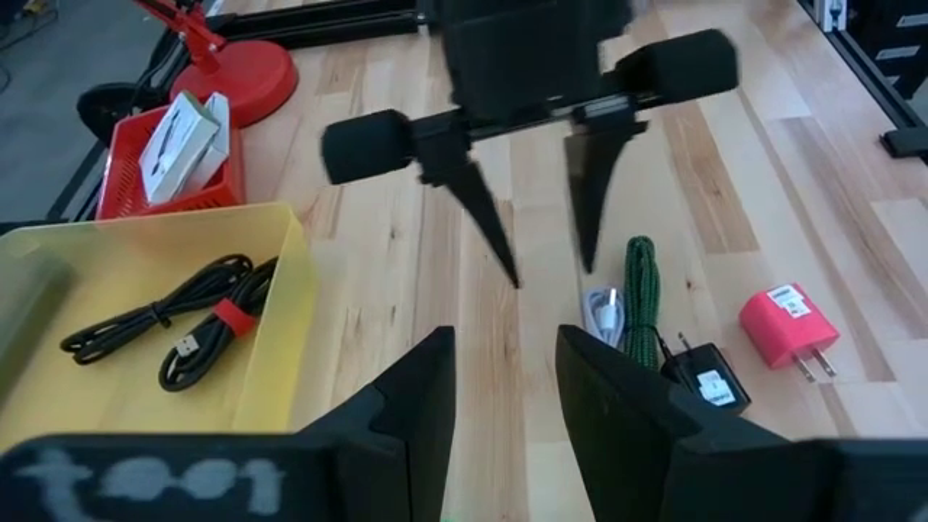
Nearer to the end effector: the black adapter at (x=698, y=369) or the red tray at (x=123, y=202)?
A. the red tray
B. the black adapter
B
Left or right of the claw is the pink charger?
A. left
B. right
B
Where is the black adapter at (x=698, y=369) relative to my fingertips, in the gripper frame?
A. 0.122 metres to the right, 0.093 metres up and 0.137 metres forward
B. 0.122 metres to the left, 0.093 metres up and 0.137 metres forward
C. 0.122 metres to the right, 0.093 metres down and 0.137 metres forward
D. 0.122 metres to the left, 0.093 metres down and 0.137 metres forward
C
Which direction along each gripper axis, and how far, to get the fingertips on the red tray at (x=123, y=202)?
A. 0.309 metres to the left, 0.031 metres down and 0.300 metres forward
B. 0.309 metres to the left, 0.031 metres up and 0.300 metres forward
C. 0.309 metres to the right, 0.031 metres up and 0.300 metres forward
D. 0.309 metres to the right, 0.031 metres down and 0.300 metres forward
A
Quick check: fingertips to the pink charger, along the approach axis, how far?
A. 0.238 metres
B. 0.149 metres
B
